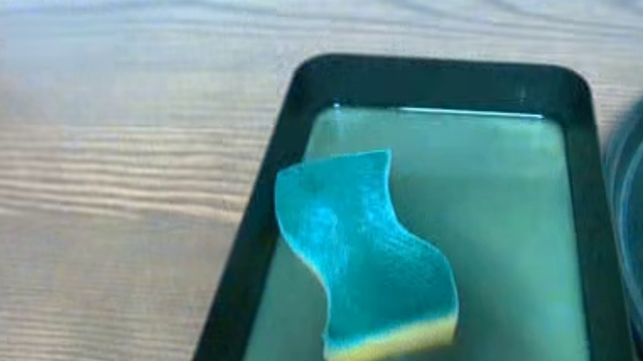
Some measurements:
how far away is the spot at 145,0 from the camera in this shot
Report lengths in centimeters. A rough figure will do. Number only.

53

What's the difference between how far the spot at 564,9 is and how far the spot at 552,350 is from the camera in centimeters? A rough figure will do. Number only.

20

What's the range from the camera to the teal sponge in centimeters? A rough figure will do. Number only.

27

